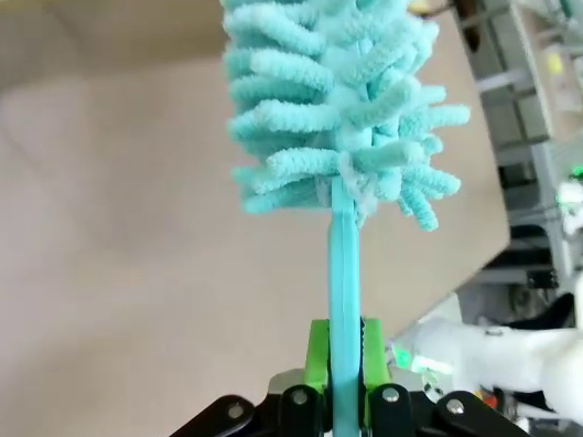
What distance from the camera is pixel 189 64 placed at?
14.96 inches

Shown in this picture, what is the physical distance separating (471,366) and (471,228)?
0.254 meters

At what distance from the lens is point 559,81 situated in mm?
1389

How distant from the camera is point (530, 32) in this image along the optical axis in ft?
4.292

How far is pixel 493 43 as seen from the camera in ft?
9.079

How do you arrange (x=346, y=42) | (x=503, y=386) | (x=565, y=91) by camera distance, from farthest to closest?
(x=565, y=91) → (x=503, y=386) → (x=346, y=42)

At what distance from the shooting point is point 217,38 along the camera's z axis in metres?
0.400

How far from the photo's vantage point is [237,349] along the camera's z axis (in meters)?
0.384

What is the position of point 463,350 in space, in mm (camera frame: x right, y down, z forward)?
(318, 242, 664)

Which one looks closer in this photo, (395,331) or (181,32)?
(181,32)

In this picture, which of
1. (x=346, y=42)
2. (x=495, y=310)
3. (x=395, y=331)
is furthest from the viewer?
(x=495, y=310)

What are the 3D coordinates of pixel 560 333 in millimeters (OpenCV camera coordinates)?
(475, 199, 573)

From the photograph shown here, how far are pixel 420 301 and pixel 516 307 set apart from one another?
250.0cm

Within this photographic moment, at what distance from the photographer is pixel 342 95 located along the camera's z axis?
0.379ft

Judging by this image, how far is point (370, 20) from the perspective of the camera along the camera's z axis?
0.109 meters

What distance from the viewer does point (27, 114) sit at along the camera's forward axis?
0.935ft

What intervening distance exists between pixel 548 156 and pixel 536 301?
168.9 cm

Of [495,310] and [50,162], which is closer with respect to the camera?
[50,162]

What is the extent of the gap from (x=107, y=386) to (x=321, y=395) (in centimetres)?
27.9

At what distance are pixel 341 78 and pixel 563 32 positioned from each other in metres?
2.241

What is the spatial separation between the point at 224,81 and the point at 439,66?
43.6 centimetres

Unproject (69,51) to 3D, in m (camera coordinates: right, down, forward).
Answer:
(-0.205, -0.156, 0.308)
